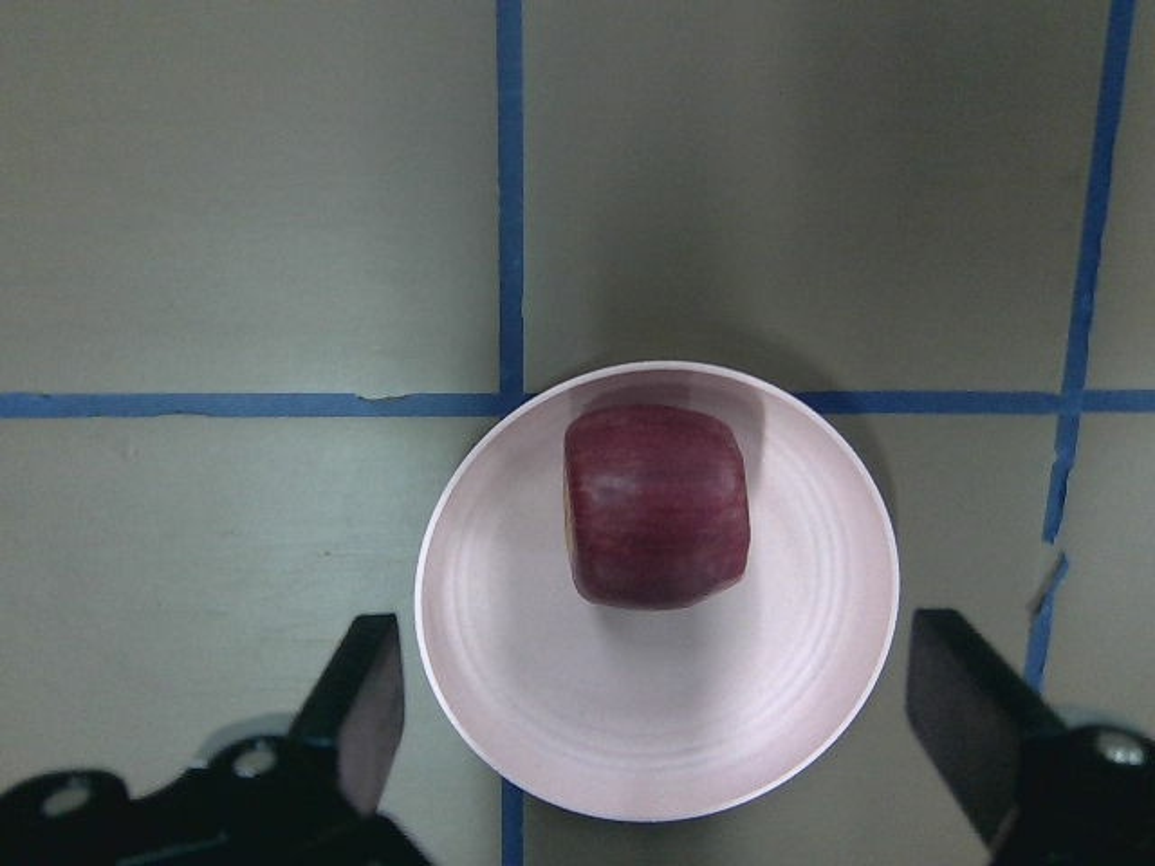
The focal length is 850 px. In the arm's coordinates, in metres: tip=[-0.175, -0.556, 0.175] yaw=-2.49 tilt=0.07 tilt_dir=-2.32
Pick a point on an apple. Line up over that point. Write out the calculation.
Apple: at (656, 473)
Going straight down, the gripper lands at: (606, 467)
Error right in the picture ≈ 0.017 m
Error up in the picture ≈ -0.003 m
Picture right, in the arm's axes = (cos(yaw), sin(yaw)) = (cos(-2.49), sin(-2.49)) = (-0.795, -0.606)
Picture up, in the arm's axes = (-sin(yaw), cos(yaw)) = (0.606, -0.795)
Move = error right * picture right + error up * picture up = 0.017 * (-0.795, -0.606) + (-0.003) * (0.606, -0.795) = (-0.015, -0.008) m
Target = tip + move = (-0.175, -0.556) + (-0.015, -0.008) = (-0.190, -0.564) m
Distance to move = sqrt((-0.015)^2 + (-0.008)^2) = 0.017 m
Lined up before the move (within 0.02 m)? 0.017 < 0.02, so yes
